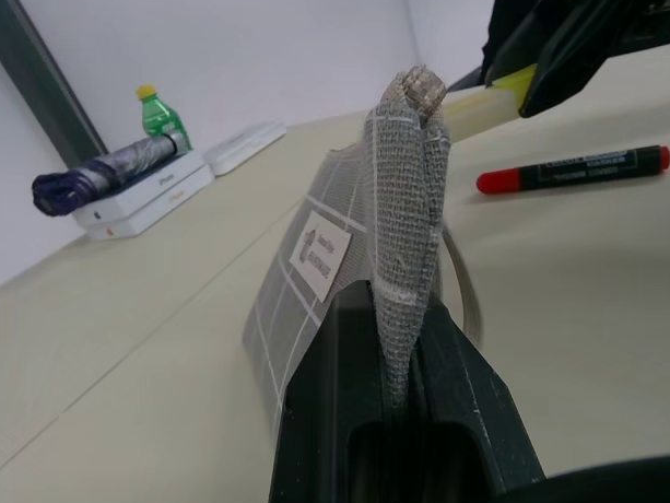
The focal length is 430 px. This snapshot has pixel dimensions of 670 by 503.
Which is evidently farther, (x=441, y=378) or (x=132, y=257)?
(x=132, y=257)

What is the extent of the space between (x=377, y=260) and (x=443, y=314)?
14mm

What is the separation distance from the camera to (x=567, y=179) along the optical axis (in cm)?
30.8

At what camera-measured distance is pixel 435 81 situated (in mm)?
77

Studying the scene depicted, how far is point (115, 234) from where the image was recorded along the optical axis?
0.555 metres

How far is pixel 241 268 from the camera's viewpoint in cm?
35.9

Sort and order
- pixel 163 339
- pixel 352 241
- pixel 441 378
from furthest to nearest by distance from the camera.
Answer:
pixel 163 339
pixel 352 241
pixel 441 378

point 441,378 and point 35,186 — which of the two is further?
point 35,186

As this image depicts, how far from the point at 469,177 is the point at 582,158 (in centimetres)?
8.9

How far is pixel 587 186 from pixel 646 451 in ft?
0.695

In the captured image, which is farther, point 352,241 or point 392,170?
point 352,241

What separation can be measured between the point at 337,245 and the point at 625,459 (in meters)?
0.118

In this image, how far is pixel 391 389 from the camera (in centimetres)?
6.3

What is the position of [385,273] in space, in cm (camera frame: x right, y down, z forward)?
(0.8, 0.3, 6.6)

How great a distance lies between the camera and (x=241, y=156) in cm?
69.5

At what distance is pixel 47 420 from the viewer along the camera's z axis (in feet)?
0.866

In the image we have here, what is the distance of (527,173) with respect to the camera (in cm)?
31.9

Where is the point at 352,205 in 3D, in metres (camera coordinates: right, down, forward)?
(0.006, -0.017, 0.159)

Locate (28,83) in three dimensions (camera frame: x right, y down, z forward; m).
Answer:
(-0.572, -0.314, 0.809)

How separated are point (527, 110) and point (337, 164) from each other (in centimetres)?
10.6

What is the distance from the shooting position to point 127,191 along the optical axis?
0.529 meters

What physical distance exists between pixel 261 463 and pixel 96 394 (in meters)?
0.148

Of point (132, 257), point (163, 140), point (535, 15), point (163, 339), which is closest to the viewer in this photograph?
point (535, 15)
